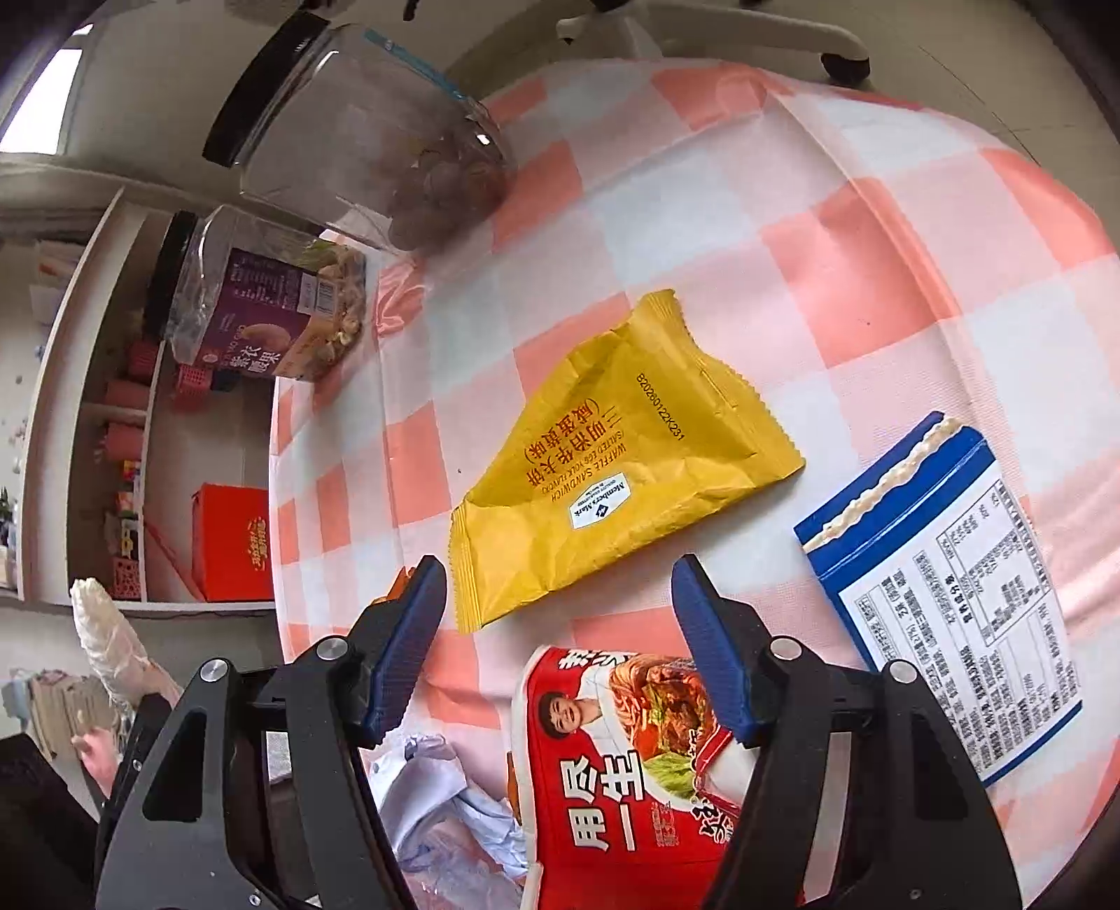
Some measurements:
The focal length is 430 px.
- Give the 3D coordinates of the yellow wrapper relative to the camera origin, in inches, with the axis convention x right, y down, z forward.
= (1.1, -0.3, 5.4)
